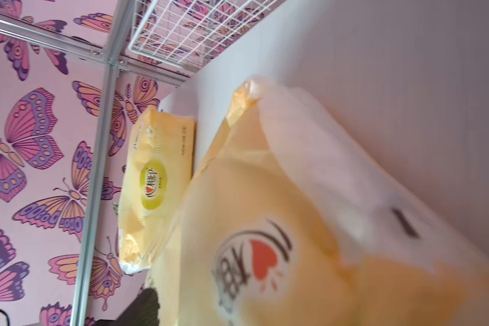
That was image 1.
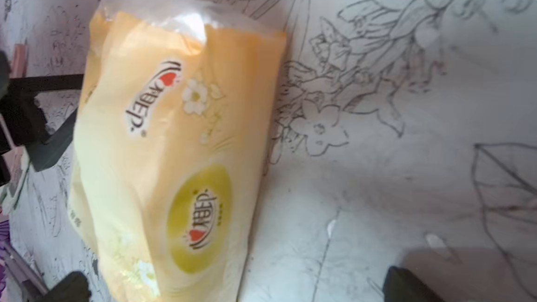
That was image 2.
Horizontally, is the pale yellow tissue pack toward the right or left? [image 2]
Left
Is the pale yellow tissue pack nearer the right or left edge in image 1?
Left
